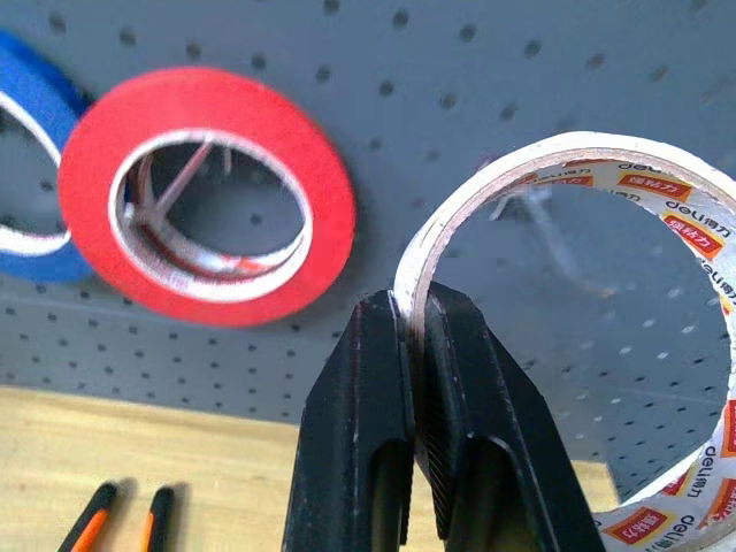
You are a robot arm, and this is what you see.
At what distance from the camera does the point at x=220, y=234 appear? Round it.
9 inches
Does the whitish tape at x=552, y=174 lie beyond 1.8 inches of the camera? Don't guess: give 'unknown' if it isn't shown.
yes
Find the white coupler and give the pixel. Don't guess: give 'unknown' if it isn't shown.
unknown
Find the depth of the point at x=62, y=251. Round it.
9 inches
